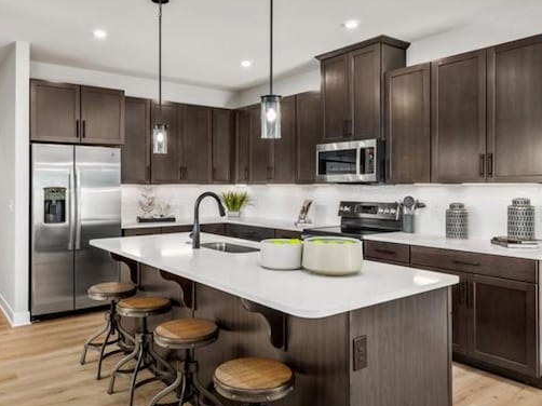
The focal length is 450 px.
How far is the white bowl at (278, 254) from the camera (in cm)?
226.2
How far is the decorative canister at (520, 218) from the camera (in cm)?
339.6
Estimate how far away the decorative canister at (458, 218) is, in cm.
381.4
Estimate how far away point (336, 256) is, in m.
2.10
